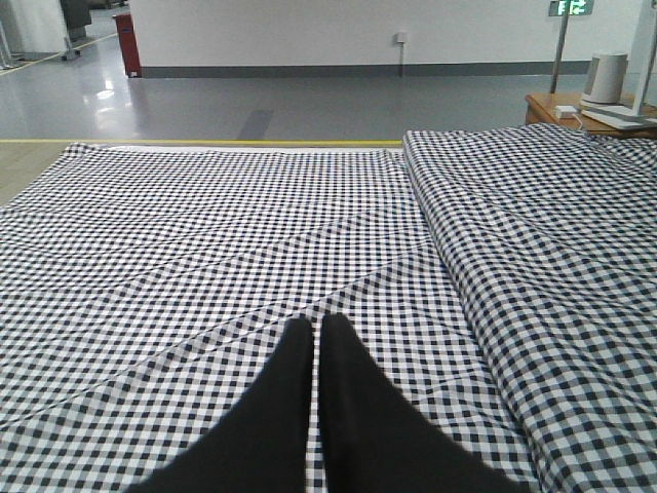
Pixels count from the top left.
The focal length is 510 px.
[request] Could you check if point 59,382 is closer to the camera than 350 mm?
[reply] nope
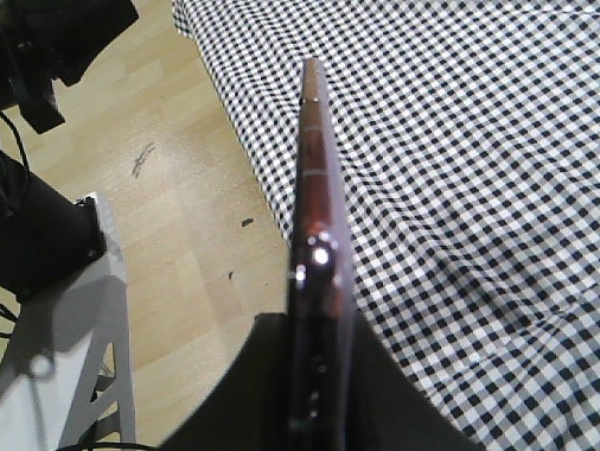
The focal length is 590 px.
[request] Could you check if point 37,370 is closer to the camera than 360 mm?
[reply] nope
